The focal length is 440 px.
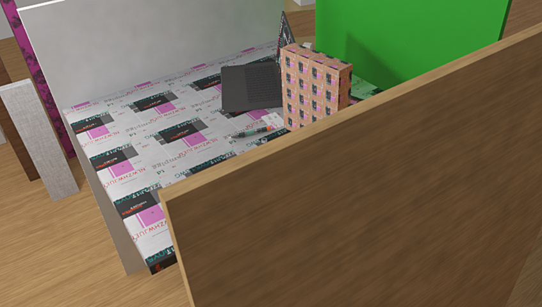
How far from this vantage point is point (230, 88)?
5.213 ft

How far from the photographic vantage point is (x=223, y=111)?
147.3 centimetres

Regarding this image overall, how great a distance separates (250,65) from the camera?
172.2cm

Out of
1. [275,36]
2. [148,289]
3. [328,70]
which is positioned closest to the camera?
[328,70]

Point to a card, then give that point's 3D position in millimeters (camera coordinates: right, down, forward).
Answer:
(273,120), at (9, -106, 1424)

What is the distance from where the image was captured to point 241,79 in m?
1.638

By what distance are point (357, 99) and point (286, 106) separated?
10.35 inches

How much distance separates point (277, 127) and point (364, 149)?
0.838 metres

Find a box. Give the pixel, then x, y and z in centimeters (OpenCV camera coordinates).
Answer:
[312, 85], at (11.4, -18.5, 119.9)

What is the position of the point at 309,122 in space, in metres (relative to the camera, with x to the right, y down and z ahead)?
(0.113, -0.092, 1.283)

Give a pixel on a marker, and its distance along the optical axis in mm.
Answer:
[251, 132], 1360 mm

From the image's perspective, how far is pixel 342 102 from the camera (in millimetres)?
1170

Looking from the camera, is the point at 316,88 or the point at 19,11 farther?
the point at 19,11

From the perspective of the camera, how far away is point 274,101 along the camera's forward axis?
1497 mm

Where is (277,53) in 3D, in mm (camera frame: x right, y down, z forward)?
(26, -383, 1687)

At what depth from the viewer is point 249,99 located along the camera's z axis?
1516 millimetres

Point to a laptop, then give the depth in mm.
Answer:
[255,80], 1624 mm

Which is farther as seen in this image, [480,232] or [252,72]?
[252,72]

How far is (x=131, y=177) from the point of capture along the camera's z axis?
123.8 cm

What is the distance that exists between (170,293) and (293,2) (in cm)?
170.8

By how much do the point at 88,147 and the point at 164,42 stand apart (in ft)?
1.696
